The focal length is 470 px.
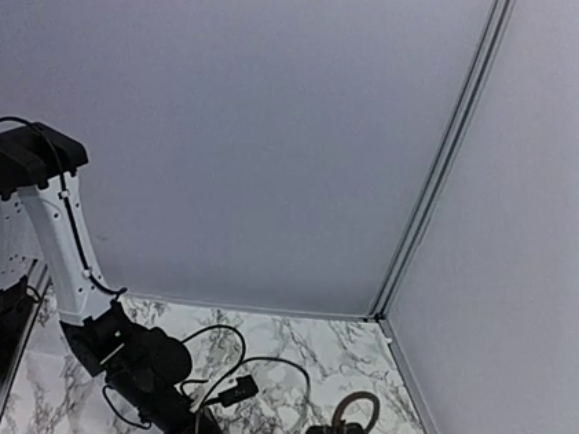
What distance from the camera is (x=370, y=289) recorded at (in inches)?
42.09

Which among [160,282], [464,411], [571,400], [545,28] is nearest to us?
[571,400]

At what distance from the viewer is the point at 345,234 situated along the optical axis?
98.2 cm

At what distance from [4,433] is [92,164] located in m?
0.49

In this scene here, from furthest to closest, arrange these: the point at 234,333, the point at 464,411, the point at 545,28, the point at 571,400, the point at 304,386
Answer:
the point at 234,333 > the point at 304,386 > the point at 464,411 > the point at 545,28 > the point at 571,400

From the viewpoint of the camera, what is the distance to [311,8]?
744 millimetres

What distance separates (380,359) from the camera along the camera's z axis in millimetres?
922

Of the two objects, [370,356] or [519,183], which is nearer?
[519,183]

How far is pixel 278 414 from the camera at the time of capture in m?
0.74

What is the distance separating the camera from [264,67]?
78.6cm

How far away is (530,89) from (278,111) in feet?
1.43

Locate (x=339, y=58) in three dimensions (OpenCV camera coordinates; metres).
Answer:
(0.084, -0.278, 0.795)

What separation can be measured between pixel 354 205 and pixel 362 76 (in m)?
0.27

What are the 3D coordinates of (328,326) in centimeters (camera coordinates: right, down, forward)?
(7.9, 23.0, 97.7)

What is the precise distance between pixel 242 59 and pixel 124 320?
463 millimetres

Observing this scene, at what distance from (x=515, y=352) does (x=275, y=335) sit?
1.508 ft

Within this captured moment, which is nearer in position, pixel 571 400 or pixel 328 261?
pixel 571 400

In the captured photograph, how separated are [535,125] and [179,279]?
0.74 metres

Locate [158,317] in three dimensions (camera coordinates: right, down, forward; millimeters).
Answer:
(-251, 193, 874)

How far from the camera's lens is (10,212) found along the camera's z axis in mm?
556

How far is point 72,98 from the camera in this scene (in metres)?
0.76

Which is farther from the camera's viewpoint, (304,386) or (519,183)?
(304,386)

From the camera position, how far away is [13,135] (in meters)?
0.50
